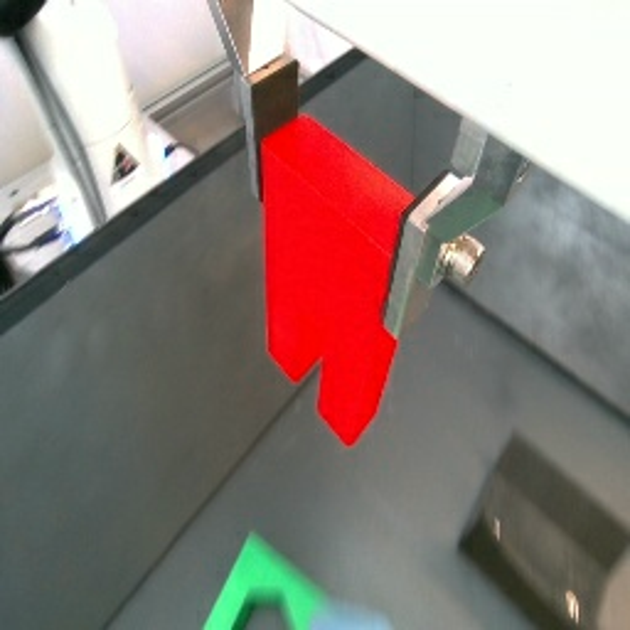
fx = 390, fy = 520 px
Input: I need to know which of the spot at <414, 404> and the spot at <527, 604> is farther from the camera. Reply in plain English.
Output: the spot at <414, 404>
Input: I need to know which of the spot at <441, 114> and the spot at <599, 353> is farther from the camera. Reply in plain English.
Output: the spot at <441, 114>
Input: I need to know which of the spot at <195, 244> and the spot at <40, 367> is farther from the camera. Reply in plain English.
Output: the spot at <195, 244>
Input: i need the depth for the spot at <513, 390>
[inches] No need to be exact. Reply in plain English.
Output: 18 inches, roughly.
Input: What is the distance between the spot at <441, 114> and the spot at <40, 367>, measured point to point in inches? No need to be exact. Reply in plain English.
Output: They're about 21 inches apart.
Input: How far apart, point to point, are the spot at <414, 404> and the spot at <599, 353> in inches? No need to be exact. Reply in plain English.
Output: 9 inches
